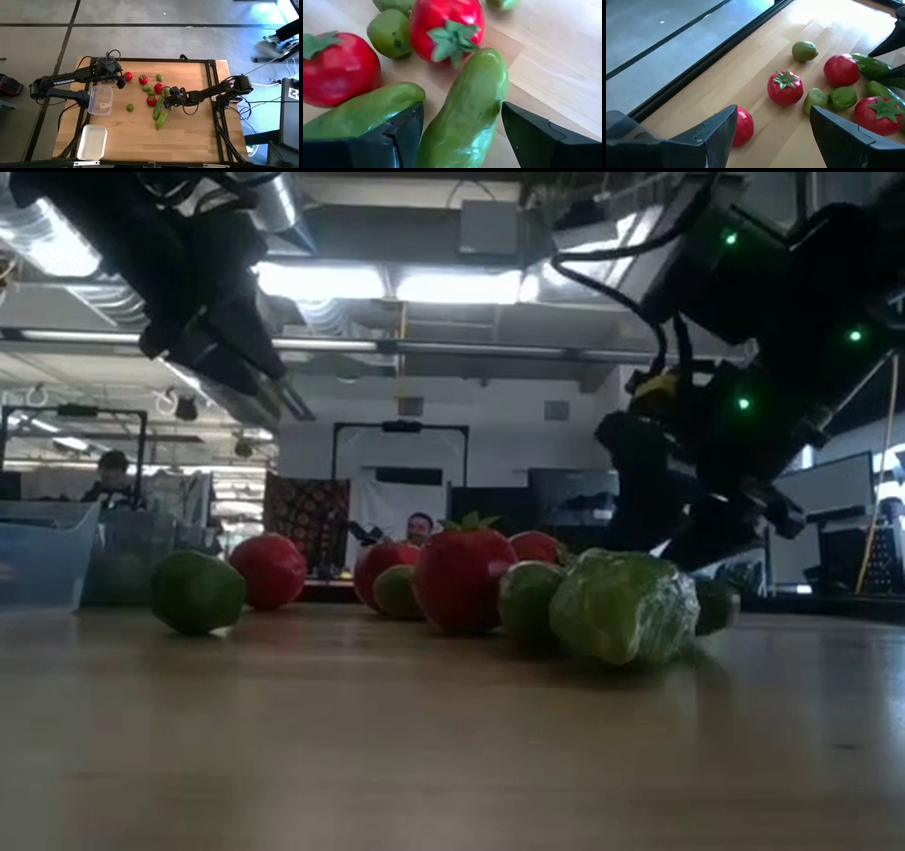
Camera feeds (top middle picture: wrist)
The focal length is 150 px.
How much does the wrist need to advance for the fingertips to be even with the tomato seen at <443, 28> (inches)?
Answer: ~1.4 inches
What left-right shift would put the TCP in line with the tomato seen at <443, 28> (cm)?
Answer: left: 1.8 centimetres
